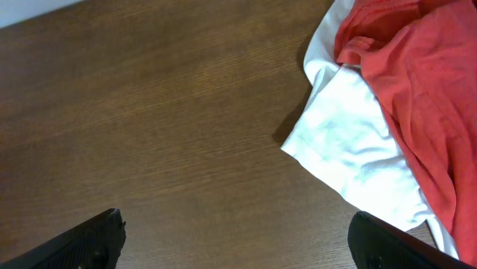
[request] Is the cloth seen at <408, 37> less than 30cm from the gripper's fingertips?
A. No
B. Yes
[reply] B. Yes
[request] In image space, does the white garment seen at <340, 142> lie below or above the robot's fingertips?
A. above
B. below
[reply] A. above
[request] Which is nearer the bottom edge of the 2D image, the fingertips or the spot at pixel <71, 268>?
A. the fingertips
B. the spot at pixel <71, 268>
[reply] B. the spot at pixel <71, 268>
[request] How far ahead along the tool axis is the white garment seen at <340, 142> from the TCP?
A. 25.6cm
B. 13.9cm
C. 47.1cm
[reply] B. 13.9cm
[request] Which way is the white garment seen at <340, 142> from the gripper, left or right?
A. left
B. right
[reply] B. right
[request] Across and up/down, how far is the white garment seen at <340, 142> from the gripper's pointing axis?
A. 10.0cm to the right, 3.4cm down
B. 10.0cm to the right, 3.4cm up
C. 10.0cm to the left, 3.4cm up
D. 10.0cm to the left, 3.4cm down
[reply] A. 10.0cm to the right, 3.4cm down
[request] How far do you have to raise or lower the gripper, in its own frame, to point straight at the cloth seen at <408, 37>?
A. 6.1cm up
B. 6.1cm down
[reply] A. 6.1cm up
